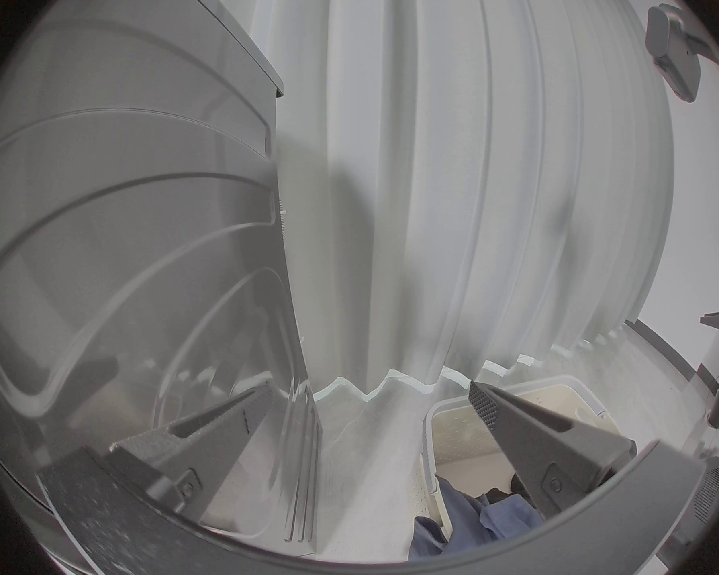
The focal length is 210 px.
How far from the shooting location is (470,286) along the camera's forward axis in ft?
1.980

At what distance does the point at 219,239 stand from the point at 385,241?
1.184ft

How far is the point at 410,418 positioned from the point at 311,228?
64.8cm

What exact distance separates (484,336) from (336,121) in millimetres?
749

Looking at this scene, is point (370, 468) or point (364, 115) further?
point (370, 468)

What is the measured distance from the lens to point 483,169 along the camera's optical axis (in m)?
0.378

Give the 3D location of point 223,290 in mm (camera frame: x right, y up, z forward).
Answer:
(-111, -3, 154)

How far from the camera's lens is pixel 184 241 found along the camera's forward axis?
10.7cm

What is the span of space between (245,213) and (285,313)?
0.567ft

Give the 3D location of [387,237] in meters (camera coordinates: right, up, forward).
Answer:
(0.063, 0.112, 0.461)

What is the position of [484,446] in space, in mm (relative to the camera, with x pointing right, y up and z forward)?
(328, -427, 420)

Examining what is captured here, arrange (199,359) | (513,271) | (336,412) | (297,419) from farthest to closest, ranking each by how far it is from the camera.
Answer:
(336,412) > (513,271) > (297,419) > (199,359)

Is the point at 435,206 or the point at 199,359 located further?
the point at 435,206

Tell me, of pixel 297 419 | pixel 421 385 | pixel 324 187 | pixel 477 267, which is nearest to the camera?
pixel 297 419

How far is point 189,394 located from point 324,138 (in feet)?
1.663

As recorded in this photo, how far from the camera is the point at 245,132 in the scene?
163mm

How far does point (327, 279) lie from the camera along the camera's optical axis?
1.831 feet

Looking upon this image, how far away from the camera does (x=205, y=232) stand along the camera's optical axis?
12.8 cm

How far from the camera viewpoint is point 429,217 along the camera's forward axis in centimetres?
49.7

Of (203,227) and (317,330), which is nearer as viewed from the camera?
(203,227)

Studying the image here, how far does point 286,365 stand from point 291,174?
36.1 cm

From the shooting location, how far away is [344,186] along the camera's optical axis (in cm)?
43.7

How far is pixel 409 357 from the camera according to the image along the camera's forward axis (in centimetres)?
70.7
